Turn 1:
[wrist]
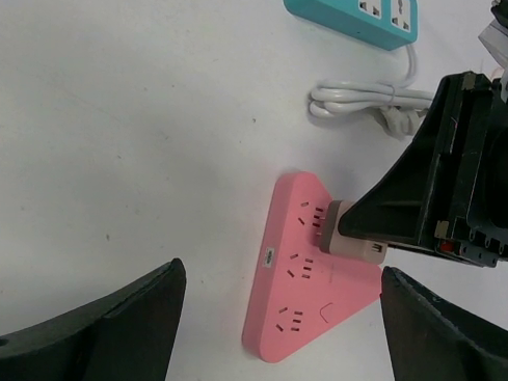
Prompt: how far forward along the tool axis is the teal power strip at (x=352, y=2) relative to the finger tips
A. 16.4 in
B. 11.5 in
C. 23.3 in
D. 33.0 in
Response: B. 11.5 in

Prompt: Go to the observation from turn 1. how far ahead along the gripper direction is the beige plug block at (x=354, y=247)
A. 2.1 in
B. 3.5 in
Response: B. 3.5 in

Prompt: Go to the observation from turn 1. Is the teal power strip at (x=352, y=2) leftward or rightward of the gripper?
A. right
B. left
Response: A. right

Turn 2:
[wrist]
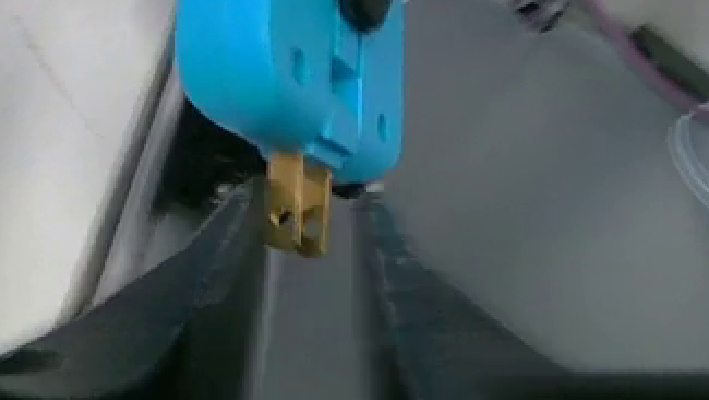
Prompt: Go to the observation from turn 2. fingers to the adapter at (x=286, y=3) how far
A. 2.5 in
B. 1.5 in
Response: B. 1.5 in

